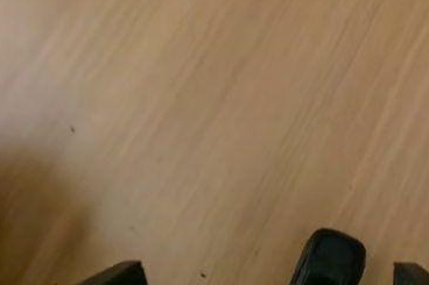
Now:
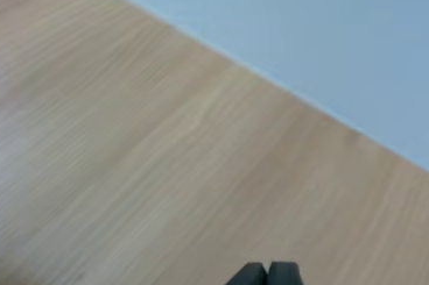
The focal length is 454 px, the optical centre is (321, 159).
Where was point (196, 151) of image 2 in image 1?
out of view
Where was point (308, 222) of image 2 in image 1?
[347, 15]
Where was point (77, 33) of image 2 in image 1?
out of view
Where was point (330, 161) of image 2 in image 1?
out of view
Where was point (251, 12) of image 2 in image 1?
out of view
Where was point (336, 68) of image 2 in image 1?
out of view
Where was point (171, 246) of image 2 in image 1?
[174, 74]
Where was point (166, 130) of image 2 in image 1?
out of view
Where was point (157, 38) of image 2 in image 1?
out of view
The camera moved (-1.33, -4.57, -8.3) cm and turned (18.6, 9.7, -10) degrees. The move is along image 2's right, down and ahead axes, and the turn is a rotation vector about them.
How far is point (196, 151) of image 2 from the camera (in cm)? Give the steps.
In image 1: out of view, so can't triangulate
Depth by eye ≈ 36.7 cm
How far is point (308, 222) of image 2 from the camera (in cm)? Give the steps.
In image 1: (347, 15)
Lens distortion: small
Corrected for the turn = (347, 15) rotated by (-18.6, -9.7, 10) degrees = (281, 166)
Disparity in y = 166 − 222 = -56 px
Pixels from centre = 166 − 159 = 7 px
Depth = (focal length × move down − pixels from centre × move ahead) / disparity = (454 × (-4.57) − 7 × (-8.3)) / (-56) = (-2074.78 − (-58.1)) / (-56) = -2016.68 / (-56) = 36.0 cm
